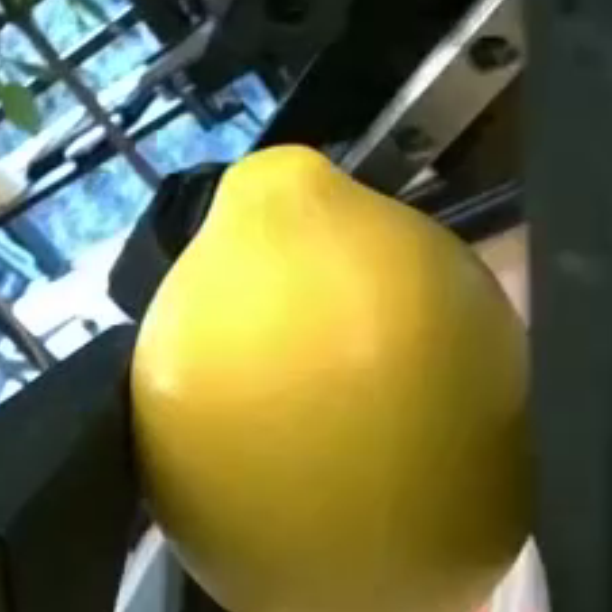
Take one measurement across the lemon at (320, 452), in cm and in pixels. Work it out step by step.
Physical span ~ 4.6 cm
Opposite edges: (230, 609), (447, 231)
Span in pixels = sqrt((447 - 230)**2 + (609 - 231)**2) = 436 px
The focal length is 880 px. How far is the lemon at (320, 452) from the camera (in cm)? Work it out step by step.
Distance from the camera = focal length * physical span / span in pixels = 880 * 4.6 / 436 = 9.3 cm
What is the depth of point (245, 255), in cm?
9.2
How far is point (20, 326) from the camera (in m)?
2.784
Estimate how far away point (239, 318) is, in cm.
8.9
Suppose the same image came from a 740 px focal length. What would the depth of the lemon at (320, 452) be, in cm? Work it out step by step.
Distance from the camera = focal length * physical span / span in pixels = 740 * 4.6 / 436 = 7.8 cm
